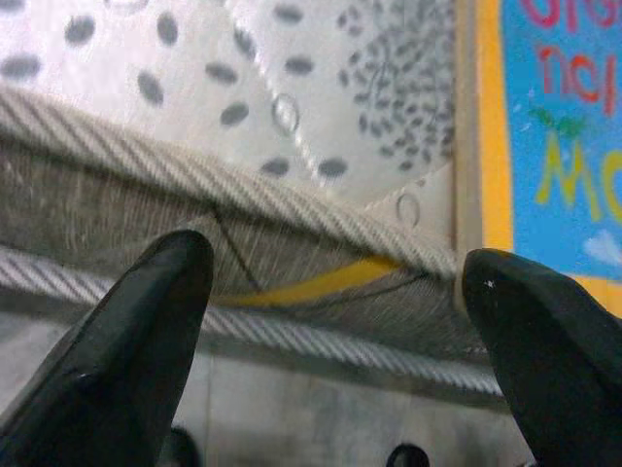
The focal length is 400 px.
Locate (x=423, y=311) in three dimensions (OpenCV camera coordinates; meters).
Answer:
(0.037, 0.027, 0.138)

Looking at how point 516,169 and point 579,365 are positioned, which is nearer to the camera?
point 579,365

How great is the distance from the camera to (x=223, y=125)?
10.9cm

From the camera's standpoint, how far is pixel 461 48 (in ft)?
0.474

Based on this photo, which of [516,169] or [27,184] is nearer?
[27,184]

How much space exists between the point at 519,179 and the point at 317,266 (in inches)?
3.12

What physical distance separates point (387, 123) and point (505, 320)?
73mm

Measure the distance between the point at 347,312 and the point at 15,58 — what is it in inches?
4.71

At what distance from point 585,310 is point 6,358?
555 millimetres

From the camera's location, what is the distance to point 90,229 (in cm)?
11.2

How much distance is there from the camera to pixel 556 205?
0.468ft

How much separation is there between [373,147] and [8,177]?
0.322ft

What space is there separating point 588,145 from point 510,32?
5.3 centimetres

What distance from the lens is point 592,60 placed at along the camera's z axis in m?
0.162

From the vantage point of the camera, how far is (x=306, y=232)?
0.377 feet

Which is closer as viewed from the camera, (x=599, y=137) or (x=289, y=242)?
(x=289, y=242)

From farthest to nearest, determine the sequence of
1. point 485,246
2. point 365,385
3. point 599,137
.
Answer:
point 365,385 → point 599,137 → point 485,246

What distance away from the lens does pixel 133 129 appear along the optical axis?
10.0 centimetres

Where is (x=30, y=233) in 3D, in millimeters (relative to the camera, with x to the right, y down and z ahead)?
(-86, 0, 117)

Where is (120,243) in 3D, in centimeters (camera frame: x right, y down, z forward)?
(-5.9, 0.3, 11.7)

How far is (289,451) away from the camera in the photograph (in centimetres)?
52.3

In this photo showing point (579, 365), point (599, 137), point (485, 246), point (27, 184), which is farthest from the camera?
point (599, 137)

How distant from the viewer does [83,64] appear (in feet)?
0.323
